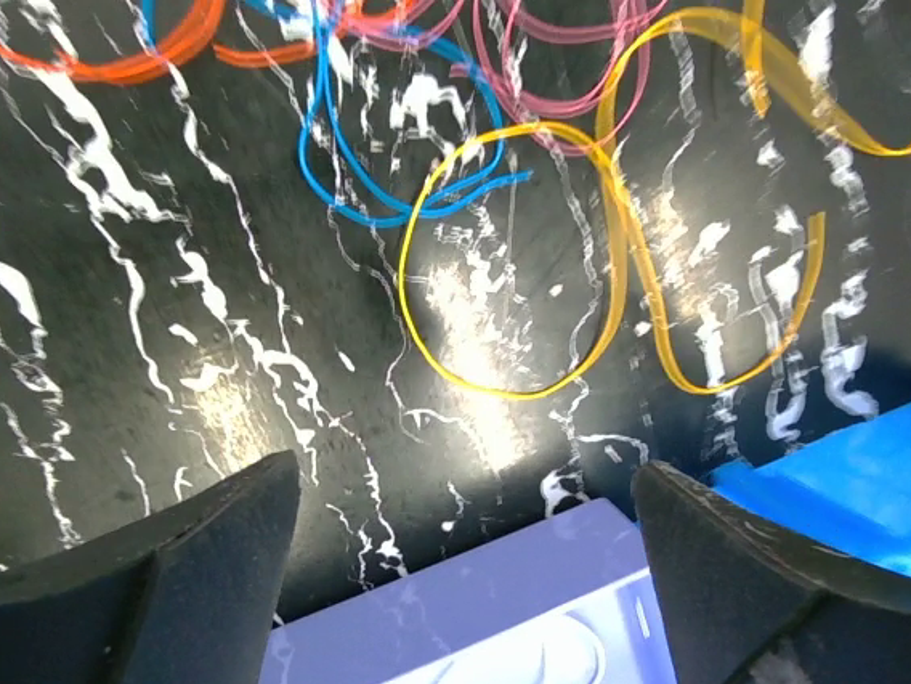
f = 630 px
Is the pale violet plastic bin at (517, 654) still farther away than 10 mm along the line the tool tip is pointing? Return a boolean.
True
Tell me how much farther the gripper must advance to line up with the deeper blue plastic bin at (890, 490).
64 mm along the approach axis.
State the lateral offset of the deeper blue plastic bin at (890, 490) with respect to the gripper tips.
About 185 mm right, I think.
